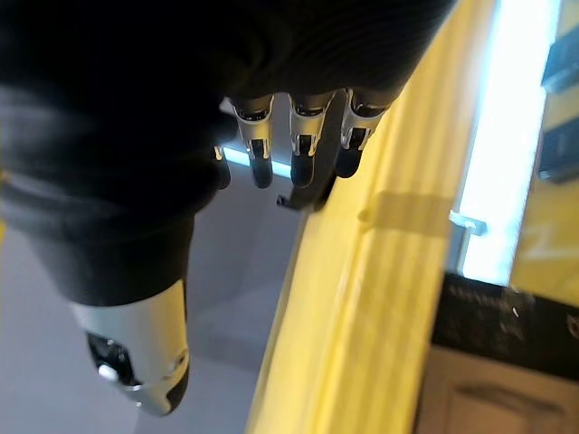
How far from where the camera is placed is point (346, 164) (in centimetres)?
15.2

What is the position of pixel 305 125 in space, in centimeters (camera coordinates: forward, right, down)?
(14.1, 1.3, -5.3)

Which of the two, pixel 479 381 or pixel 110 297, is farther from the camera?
pixel 479 381

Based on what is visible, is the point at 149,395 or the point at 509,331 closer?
the point at 149,395

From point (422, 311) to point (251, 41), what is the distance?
21.6cm

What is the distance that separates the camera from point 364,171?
0.742 ft

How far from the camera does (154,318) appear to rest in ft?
0.272

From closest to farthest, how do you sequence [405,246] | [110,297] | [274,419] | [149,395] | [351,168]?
[110,297]
[149,395]
[351,168]
[405,246]
[274,419]

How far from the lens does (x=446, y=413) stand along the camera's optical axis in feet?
1.152

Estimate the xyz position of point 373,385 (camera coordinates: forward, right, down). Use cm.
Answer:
(19.6, 6.6, 11.2)

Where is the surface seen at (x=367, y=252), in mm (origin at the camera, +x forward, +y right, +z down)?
(204, 65, 18)

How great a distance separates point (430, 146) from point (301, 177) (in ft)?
0.424

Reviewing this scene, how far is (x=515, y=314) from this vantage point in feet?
1.286

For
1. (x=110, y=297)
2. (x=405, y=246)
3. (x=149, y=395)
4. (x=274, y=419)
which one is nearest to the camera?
(x=110, y=297)

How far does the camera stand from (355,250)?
20.5 centimetres

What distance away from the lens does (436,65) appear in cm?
23.1

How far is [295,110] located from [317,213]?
9.98 inches

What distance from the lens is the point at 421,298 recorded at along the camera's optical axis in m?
0.208

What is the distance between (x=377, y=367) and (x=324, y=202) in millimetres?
212

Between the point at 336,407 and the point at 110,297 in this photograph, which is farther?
the point at 336,407

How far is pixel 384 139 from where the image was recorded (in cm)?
21.5

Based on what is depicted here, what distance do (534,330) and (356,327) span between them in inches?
14.53

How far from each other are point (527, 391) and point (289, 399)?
34.1 centimetres
